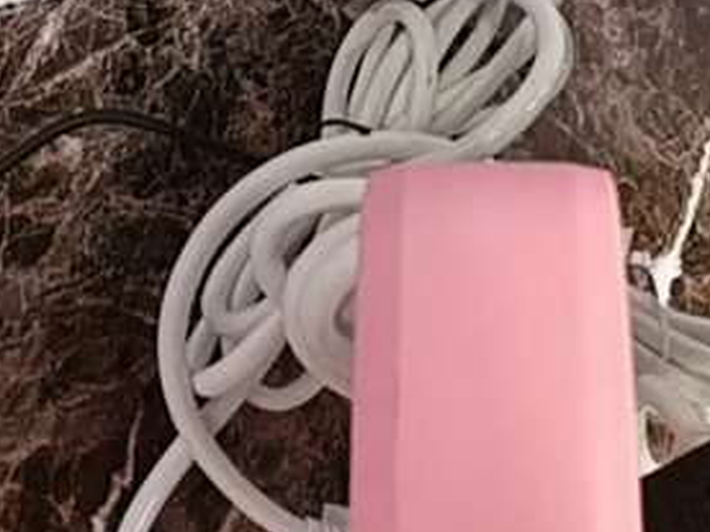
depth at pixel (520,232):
9.6 cm
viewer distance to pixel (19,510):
21.6 cm
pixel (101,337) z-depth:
23.2 cm
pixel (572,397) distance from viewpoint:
8.9 cm
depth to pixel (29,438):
22.0 cm
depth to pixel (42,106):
23.2 cm
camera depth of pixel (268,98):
26.2 cm
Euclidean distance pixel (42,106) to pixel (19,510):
10.8 cm
